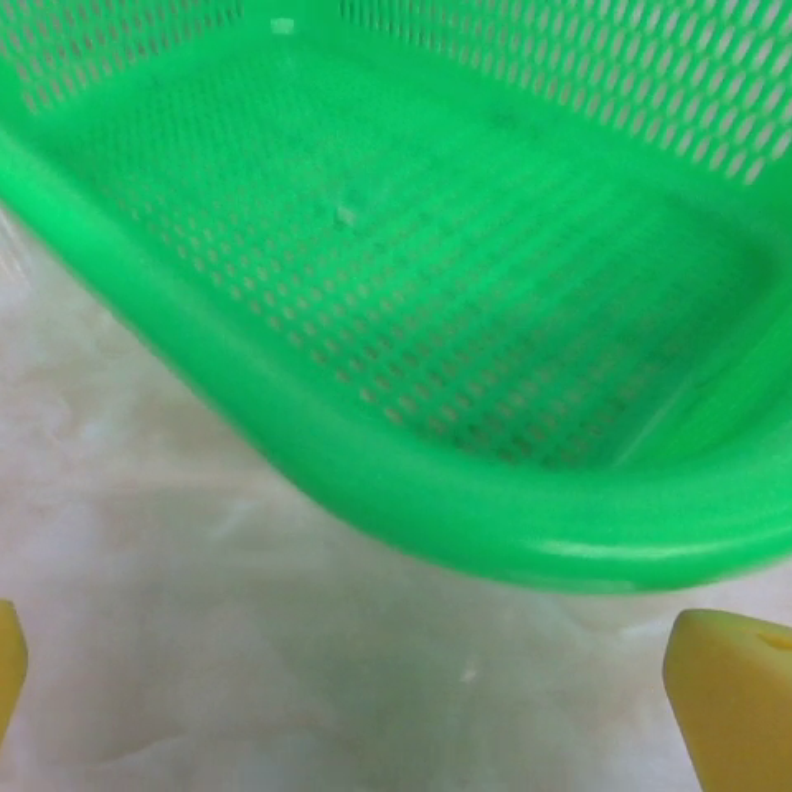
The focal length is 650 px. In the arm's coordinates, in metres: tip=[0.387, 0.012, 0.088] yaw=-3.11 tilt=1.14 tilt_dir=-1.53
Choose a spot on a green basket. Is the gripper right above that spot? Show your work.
Green basket: pixel (517, 268)
Going straight down, the gripper lands at: (350, 751)
Error right in the picture ~ 0.064 m
Error up in the picture ~ 0.161 m
Picture right, in the arm's axes = (cos(yaw), sin(yaw)) = (cos(-3.11), sin(-3.11)) = (-1.000, -0.032)
Picture up, in the arm's axes = (-sin(yaw), cos(yaw)) = (0.032, -1.000)
Move = error right * picture right + error up * picture up = 0.064 * (-1.000, -0.032) + 0.161 * (0.032, -1.000) = (-0.059, -0.163) m
New position = tip + move = (0.387, 0.012) + (-0.059, -0.163) = (0.328, -0.151) m
Length of the move = sqrt((-0.059)**2 + (-0.163)**2) = 0.173 m
Lined up (within 0.02 m)? 0.173 >= 0.02, so no
